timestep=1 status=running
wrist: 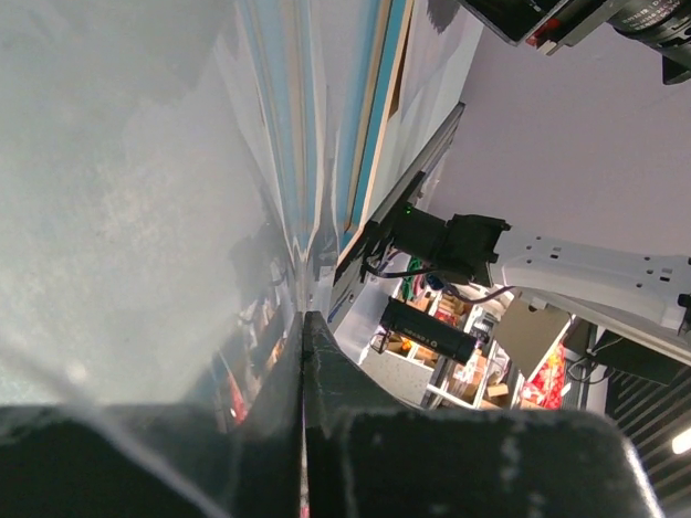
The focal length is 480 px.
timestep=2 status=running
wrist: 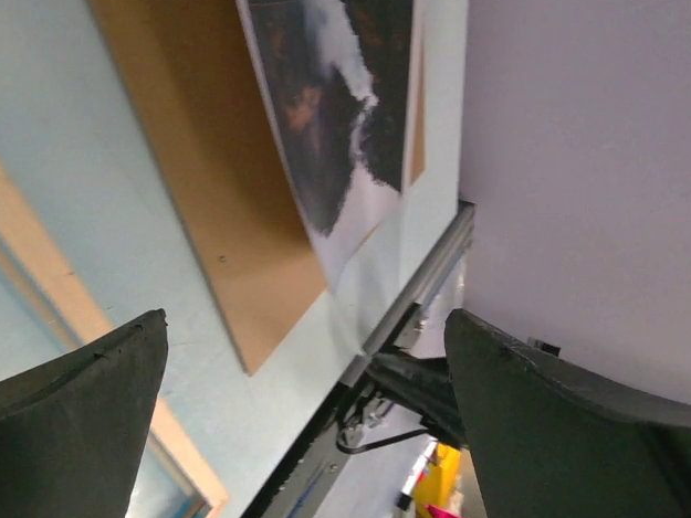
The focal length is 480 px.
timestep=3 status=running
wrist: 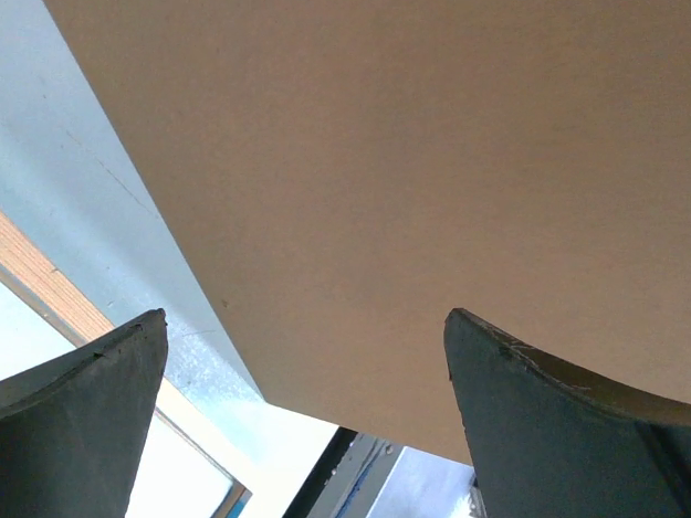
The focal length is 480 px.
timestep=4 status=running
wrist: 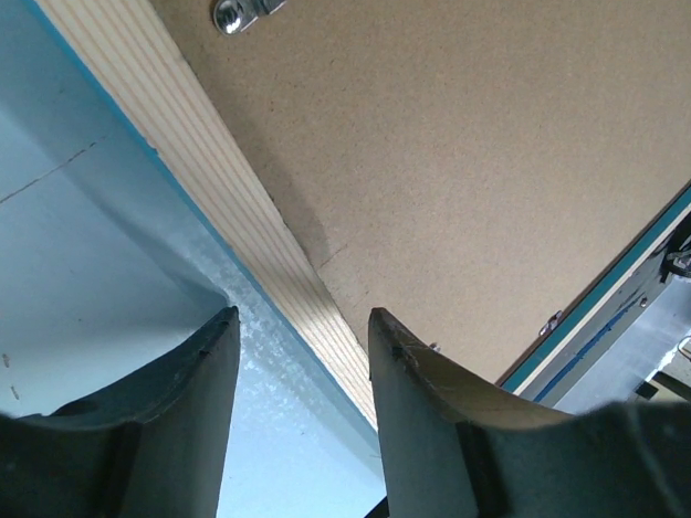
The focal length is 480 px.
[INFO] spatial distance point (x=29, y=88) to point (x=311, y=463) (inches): 8.1
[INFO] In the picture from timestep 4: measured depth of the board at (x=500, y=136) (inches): 7.7
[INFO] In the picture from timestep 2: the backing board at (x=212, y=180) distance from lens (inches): 10.4
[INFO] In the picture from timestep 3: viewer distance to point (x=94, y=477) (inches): 3.7
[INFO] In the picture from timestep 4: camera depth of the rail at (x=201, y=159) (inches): 4.0
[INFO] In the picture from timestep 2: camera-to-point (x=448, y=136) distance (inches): 22.9
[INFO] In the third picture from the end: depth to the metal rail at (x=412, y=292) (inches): 24.8
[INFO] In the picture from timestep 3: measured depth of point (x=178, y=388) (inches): 11.3
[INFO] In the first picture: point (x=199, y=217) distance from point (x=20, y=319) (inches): 3.4
